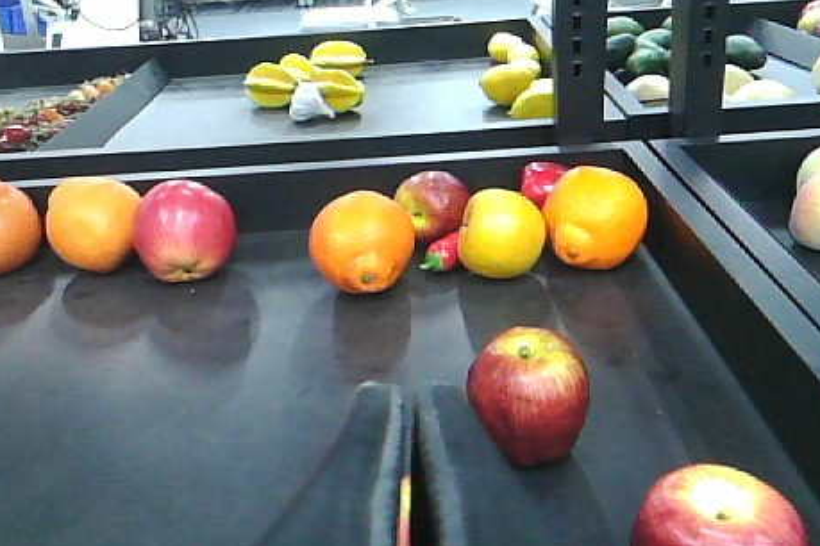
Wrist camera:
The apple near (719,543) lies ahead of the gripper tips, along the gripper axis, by 0.208 metres.
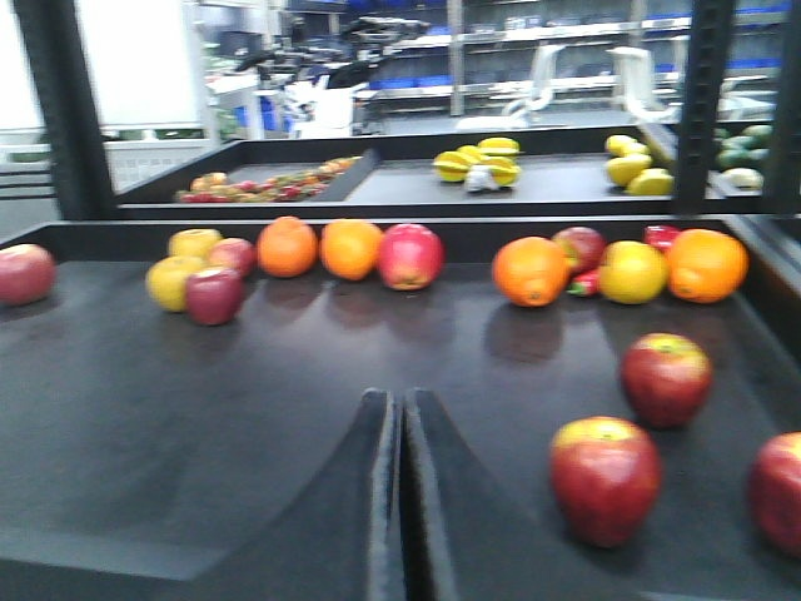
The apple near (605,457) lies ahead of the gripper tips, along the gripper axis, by 0.244 metres.
